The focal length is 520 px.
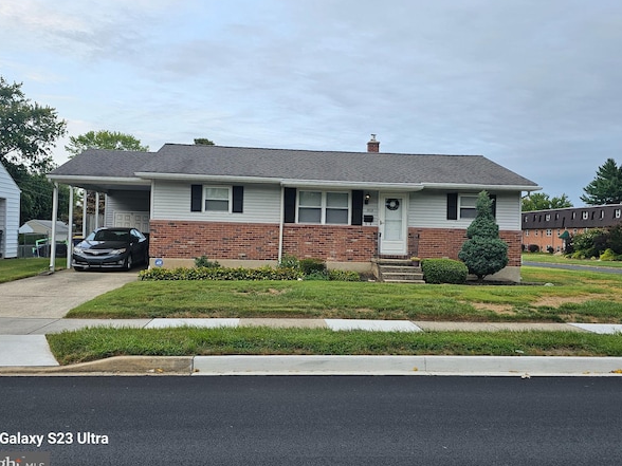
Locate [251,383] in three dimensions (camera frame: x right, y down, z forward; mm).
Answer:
(-694, 1742, 6087)

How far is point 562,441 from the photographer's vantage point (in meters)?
4.57

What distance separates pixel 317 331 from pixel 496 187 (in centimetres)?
1103

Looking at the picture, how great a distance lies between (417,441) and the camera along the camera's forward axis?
14.8ft

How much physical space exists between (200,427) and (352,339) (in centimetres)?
335

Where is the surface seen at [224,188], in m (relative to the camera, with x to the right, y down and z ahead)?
(-2.74, -1.41, 16.59)

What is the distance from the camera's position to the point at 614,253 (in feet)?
137

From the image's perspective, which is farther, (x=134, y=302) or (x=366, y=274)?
(x=366, y=274)

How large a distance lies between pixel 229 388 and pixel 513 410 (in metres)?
3.02

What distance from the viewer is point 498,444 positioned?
4.46 m

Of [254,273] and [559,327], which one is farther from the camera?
[254,273]

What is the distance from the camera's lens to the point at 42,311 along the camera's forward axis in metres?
9.70

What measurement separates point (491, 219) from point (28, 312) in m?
12.7

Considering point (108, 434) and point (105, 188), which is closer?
point (108, 434)

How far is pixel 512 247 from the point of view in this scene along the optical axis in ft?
56.7

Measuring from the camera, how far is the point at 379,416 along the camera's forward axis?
16.6 feet

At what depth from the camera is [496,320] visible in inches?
375

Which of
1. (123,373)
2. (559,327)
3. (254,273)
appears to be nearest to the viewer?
(123,373)

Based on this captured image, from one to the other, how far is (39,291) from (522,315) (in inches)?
416

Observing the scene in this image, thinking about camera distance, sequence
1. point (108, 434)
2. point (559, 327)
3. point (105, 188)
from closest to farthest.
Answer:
point (108, 434), point (559, 327), point (105, 188)

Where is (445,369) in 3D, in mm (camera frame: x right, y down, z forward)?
(1751, 1771, 6835)

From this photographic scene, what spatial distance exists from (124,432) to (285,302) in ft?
19.6

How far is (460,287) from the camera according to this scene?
1301cm
